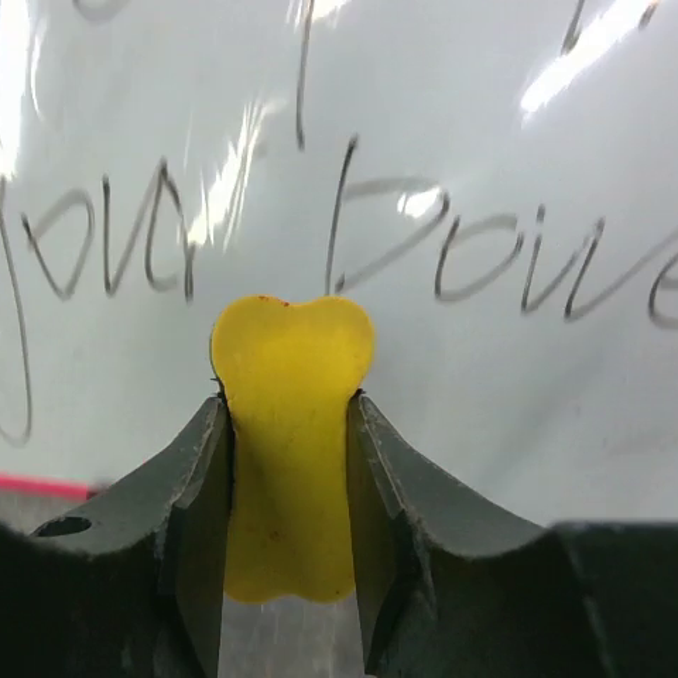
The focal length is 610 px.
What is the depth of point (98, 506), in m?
0.083
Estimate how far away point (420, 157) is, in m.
0.195
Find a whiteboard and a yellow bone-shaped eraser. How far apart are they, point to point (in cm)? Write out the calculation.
Whiteboard: at (581, 180), depth ≈ 19.6 cm
Yellow bone-shaped eraser: at (290, 349), depth ≈ 13.8 cm
Gap in the image plane ≈ 10.7 cm
Depth gap = 19.6 − 13.8 = 5.8 cm
Straight-line distance = √(gap in the image plane² + depth gap²) = √(10.7² + 5.8²) = 12.2 cm
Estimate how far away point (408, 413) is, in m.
0.233
